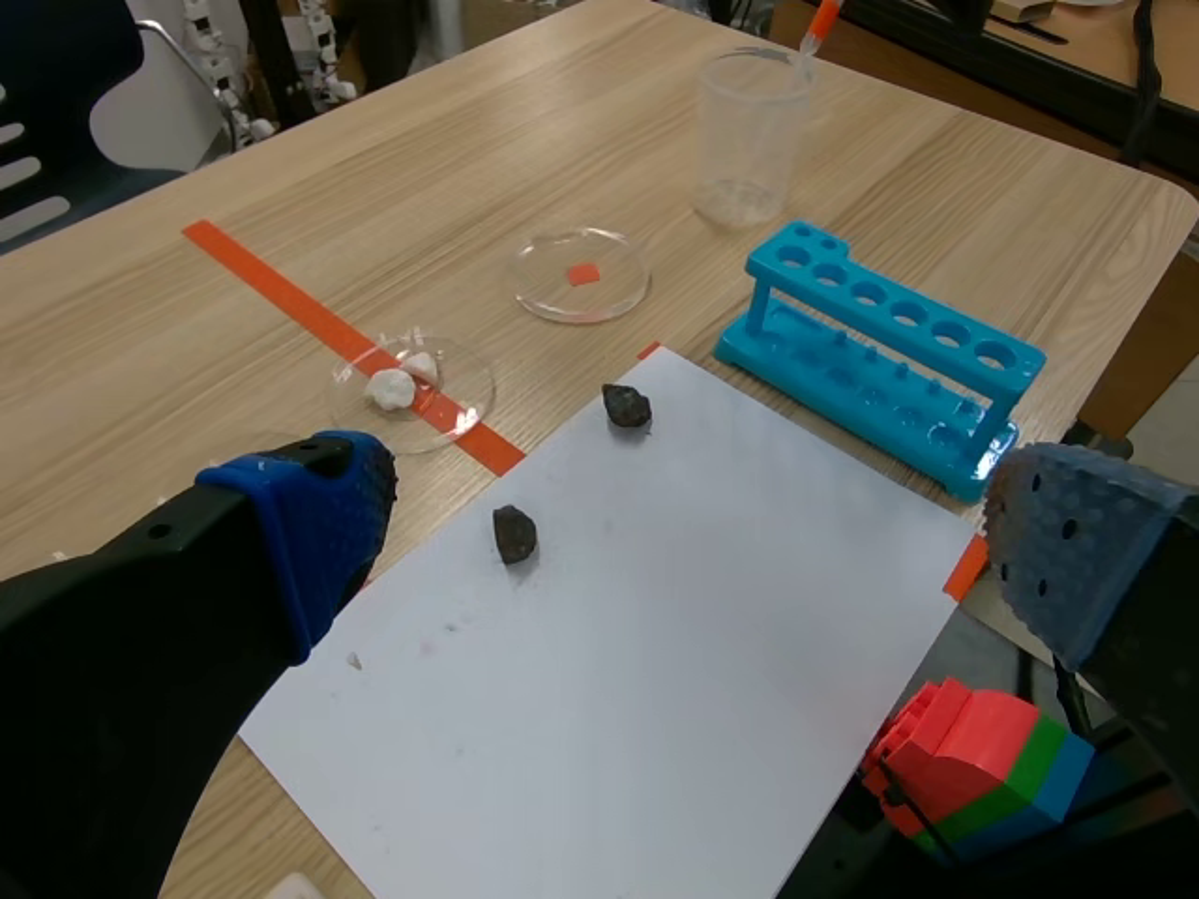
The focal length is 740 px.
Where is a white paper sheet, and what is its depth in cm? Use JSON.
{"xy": [639, 618], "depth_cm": 33.3}
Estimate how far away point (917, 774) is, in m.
0.282
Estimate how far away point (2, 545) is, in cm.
35.1
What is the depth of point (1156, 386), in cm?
103.1
